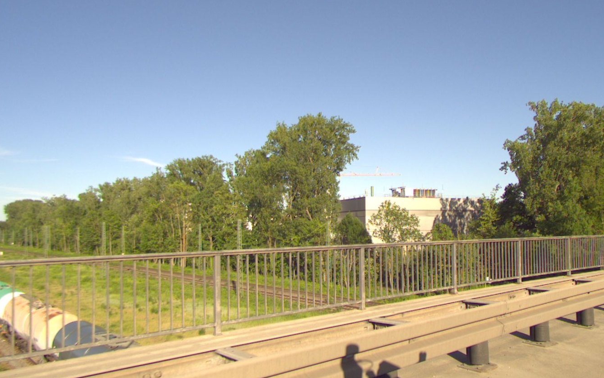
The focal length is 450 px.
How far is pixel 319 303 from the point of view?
2294 inches

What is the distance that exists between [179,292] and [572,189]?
2212 inches

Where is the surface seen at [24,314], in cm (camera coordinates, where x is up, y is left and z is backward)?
(-948, 2167, -3586)

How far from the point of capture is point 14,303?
39.6 metres

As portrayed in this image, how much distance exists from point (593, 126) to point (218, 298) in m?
69.8

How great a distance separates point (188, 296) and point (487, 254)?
60393 mm

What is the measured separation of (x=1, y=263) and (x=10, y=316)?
4192 cm

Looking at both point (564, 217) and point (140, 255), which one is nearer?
point (140, 255)

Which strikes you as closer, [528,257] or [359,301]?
[528,257]

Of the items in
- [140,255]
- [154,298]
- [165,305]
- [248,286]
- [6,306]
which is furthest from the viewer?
[248,286]

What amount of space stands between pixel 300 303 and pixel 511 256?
5093 cm

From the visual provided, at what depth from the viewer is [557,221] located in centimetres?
6184

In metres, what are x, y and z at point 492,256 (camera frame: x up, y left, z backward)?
(-1.37, -4.03, -9.22)

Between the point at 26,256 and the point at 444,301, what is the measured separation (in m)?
57.6

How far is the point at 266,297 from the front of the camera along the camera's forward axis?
63172 mm

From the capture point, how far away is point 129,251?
482 centimetres

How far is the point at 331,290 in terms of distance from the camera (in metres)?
70.2

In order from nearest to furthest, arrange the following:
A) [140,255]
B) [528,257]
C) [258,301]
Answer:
[140,255], [528,257], [258,301]

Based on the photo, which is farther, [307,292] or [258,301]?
[307,292]

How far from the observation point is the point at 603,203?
187ft

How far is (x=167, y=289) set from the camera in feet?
219

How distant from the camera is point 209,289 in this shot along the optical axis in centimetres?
6952

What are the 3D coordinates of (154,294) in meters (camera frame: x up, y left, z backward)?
(-14.77, 21.12, -65.21)
